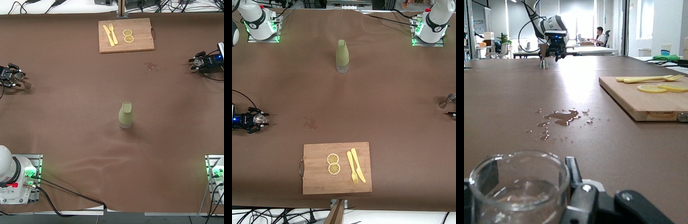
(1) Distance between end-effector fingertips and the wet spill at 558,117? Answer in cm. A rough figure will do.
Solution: Roughly 21 cm.
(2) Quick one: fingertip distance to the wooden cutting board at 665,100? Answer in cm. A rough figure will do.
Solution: Roughly 32 cm.
